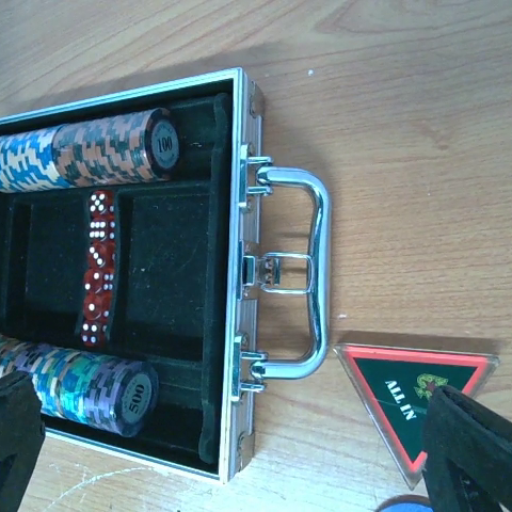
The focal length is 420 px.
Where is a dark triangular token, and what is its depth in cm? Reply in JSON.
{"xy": [396, 381], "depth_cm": 19.2}
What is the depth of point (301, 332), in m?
0.218
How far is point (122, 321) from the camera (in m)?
0.260
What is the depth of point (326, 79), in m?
0.221
